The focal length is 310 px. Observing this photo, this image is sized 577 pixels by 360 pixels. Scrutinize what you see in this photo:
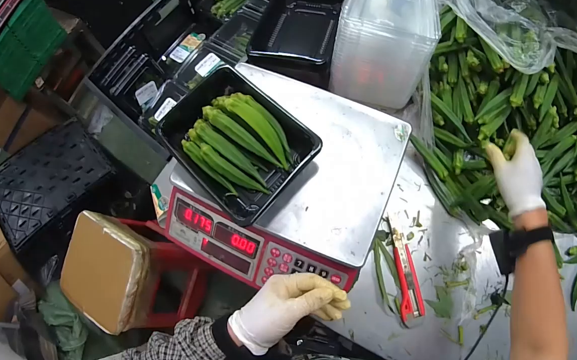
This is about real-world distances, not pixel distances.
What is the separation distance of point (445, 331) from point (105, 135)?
1820 mm

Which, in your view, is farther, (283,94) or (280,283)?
(283,94)

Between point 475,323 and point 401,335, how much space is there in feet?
0.44

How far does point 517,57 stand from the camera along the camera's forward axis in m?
0.34

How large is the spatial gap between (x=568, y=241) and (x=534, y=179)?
28.9 cm

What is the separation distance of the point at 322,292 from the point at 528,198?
0.28 meters

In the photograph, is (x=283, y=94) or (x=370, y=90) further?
(x=370, y=90)

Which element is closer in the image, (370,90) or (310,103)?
(310,103)

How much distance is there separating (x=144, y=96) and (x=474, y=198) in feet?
2.50

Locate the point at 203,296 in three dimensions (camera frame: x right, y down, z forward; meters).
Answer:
(-0.370, 0.480, 1.185)

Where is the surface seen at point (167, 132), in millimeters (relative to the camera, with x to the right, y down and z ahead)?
(-185, -67, 437)

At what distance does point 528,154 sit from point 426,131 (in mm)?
185

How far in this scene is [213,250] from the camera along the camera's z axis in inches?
17.86

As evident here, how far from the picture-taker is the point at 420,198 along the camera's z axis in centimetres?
48.8

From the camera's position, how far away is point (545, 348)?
215mm

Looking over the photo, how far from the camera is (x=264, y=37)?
1.704 ft

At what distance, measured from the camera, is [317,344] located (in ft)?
1.54

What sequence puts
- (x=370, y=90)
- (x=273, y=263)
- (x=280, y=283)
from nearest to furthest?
(x=280, y=283) → (x=273, y=263) → (x=370, y=90)

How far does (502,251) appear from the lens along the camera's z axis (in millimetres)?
346

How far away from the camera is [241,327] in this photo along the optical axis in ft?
0.95

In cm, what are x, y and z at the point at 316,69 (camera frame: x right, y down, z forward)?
(4.1, -17.9, 47.8)

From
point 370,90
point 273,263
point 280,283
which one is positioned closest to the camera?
point 280,283

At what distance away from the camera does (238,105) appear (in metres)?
0.39
